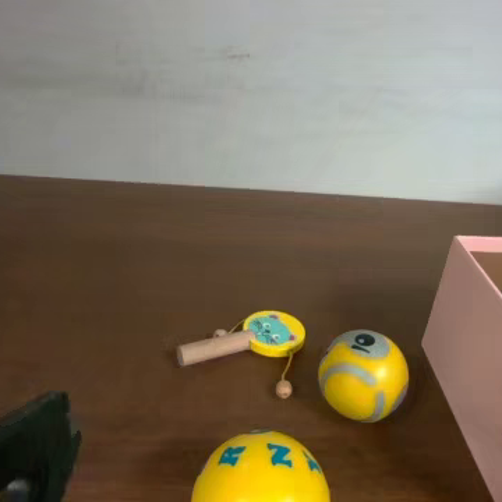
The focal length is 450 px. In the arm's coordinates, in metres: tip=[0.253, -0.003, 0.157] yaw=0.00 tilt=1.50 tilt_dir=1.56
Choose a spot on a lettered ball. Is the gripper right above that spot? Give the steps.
Lettered ball: pixel (364, 370)
Going straight down, the gripper lands: below the image
Error right in the image ≈ 0.053 m
Error up in the image ≈ 0.135 m
Image right, in the arm's axes = (cos(yaw), sin(yaw)) = (cos(0.00), sin(0.00)) = (1.000, 0.000)
Image up, in the arm's axes = (-sin(yaw), cos(yaw)) = (0.000, 1.000)
Move = error right * image right + error up * image up = 0.053 * (1.000, 0.000) + 0.135 * (0.000, 1.000) = (0.053, 0.135) m
New position = tip + move = (0.253, -0.003) + (0.053, 0.135) = (0.306, 0.132) m
Distance to move = sqrt(0.053^2 + 0.135^2) = 0.145 m
Lined up (within 0.02 m)? 0.145 >= 0.02, so no
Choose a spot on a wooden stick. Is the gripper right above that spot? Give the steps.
Wooden stick: pixel (200, 350)
Going straight down, the gripper lands: below the image
Error right in the image ≈ -0.054 m
Error up in the image ≈ 0.181 m
Image right, in the arm's axes = (cos(yaw), sin(yaw)) = (cos(0.00), sin(0.00)) = (1.000, 0.000)
Image up, in the arm's axes = (-sin(yaw), cos(yaw)) = (0.000, 1.000)
Move = error right * image right + error up * image up = -0.054 * (1.000, 0.000) + 0.181 * (0.000, 1.000) = (-0.054, 0.181) m
New position = tip + move = (0.253, -0.003) + (-0.054, 0.181) = (0.199, 0.178) m
Distance to move = sqrt((-0.054)^2 + 0.181^2) = 0.189 m
Lined up (within 0.02 m)? 0.189 >= 0.02, so no
